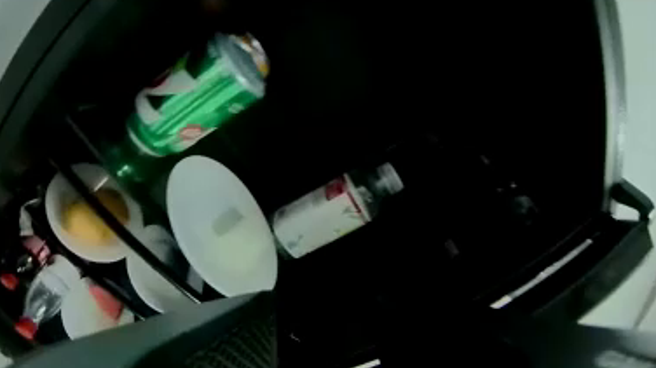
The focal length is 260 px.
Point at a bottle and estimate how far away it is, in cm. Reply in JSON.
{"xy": [349, 201], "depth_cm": 31.4}
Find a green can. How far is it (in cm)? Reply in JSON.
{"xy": [217, 81], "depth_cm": 18.2}
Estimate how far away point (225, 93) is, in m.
0.190
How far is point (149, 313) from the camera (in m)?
0.325
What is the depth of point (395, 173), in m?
0.319
